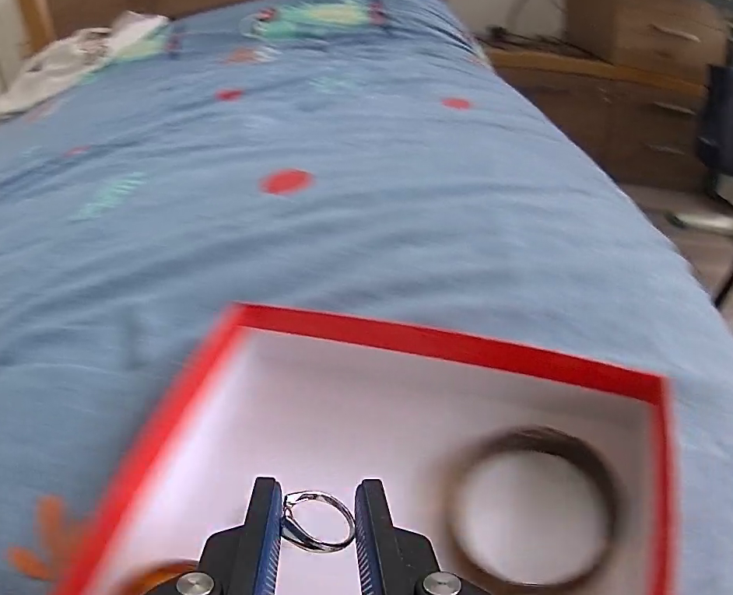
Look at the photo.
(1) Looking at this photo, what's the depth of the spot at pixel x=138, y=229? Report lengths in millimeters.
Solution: 381mm
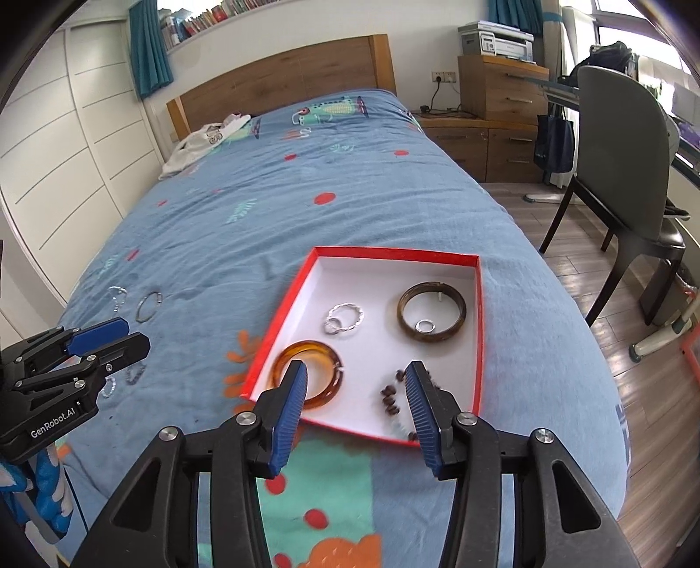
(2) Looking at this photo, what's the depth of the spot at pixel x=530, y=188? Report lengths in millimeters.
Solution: 1369mm
